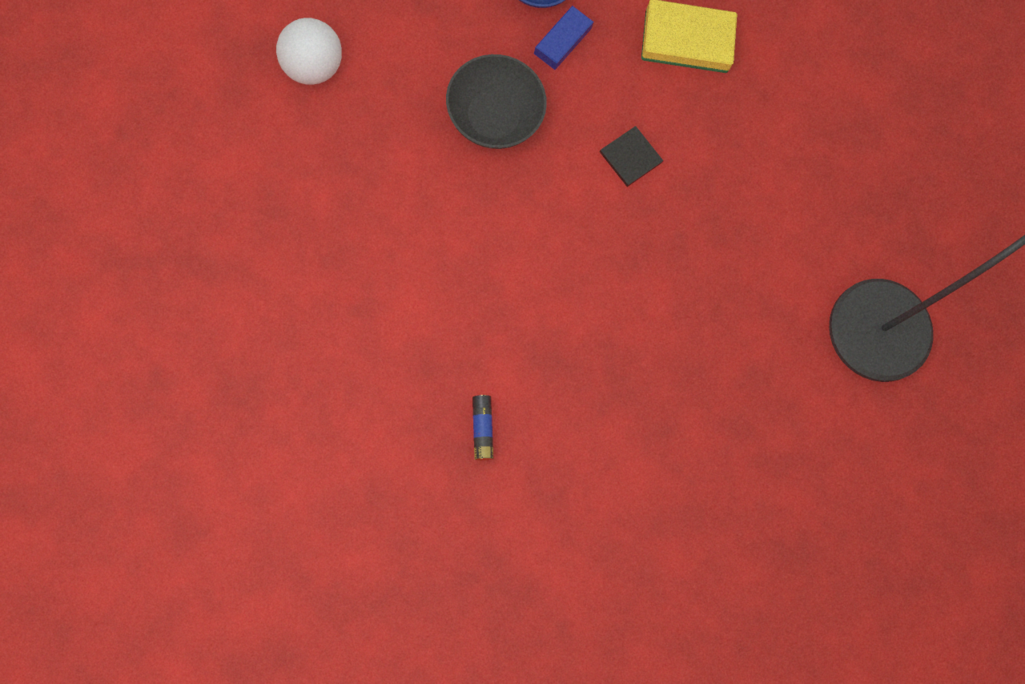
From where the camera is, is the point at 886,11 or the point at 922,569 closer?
the point at 922,569

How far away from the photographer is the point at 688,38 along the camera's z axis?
131.6 cm

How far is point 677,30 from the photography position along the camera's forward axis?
131.7 centimetres

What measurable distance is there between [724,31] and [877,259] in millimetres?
332

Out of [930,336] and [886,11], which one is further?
[886,11]

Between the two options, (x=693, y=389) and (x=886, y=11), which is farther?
(x=886, y=11)

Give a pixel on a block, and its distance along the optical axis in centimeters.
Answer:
(563,38), 130.6 centimeters

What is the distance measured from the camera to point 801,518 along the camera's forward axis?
122.1cm

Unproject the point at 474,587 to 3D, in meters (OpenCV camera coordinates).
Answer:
(-0.041, 0.265, 1.170)

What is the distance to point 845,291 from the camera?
1.28m

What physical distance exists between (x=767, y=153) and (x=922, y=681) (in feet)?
2.07

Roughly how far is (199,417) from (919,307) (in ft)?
2.60

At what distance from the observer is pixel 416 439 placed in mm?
1200

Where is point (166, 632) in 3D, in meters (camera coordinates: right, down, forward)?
(-0.361, 0.303, 1.131)

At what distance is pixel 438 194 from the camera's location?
1.27 metres

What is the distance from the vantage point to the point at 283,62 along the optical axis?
1.23 metres

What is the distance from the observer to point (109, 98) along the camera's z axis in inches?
49.47

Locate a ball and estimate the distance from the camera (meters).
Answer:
(308, 51), 1.217 meters

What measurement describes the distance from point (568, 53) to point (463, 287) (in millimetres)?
322
